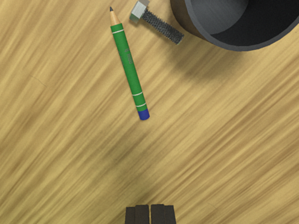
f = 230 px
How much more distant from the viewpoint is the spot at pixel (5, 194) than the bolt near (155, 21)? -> 9.3 cm
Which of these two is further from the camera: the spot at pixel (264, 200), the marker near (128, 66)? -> The spot at pixel (264, 200)
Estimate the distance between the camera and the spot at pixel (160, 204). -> 12.4 cm
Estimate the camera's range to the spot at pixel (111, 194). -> 29.4 cm
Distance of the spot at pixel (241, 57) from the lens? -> 22.6 cm
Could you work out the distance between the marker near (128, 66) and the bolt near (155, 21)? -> 4.7 cm
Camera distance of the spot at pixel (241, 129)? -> 25.7 cm
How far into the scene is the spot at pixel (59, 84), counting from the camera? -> 23.6 cm
